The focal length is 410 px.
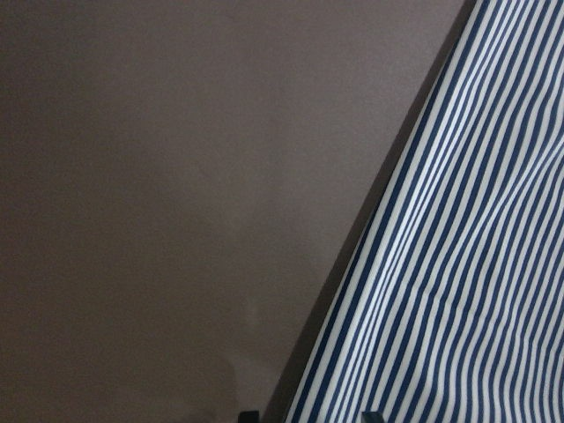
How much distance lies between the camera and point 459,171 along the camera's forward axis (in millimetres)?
195

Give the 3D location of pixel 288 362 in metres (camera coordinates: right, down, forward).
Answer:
(0.003, 0.063, 0.175)

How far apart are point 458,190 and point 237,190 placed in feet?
0.343

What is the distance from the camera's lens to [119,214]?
15.8 centimetres

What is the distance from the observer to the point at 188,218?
0.165 meters

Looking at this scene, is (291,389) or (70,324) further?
(291,389)

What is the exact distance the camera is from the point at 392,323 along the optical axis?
0.599ft

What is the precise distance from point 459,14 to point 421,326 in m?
0.152

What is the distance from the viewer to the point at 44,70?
0.495 ft

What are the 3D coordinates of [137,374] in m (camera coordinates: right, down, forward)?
(-0.056, 0.062, 0.158)

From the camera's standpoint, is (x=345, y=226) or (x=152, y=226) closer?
(x=152, y=226)

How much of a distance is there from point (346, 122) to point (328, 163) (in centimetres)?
2.1

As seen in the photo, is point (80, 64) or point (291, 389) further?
point (291, 389)

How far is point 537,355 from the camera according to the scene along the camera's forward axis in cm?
20.6

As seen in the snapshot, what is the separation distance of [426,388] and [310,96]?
140mm

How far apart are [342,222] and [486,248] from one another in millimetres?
74

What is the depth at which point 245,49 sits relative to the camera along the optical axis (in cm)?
17.2

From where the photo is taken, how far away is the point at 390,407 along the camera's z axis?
18.0 centimetres

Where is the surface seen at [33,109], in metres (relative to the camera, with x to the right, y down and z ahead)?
(-0.092, -0.038, 0.150)

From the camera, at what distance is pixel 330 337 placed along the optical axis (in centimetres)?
17.5

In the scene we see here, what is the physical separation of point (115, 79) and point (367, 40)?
0.365 feet
